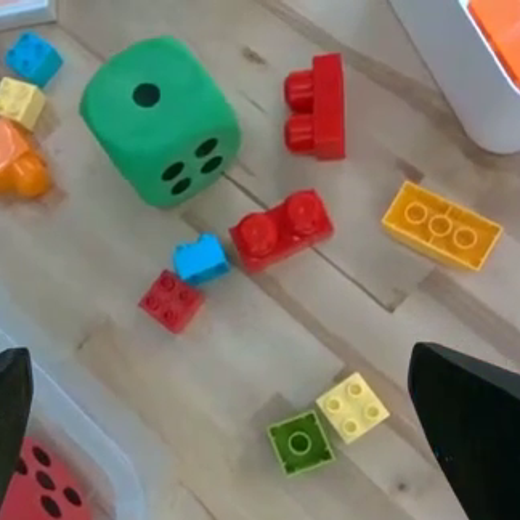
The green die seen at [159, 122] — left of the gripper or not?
Yes
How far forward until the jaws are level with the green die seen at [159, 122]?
About 23.2 cm
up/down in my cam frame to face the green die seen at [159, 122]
Up
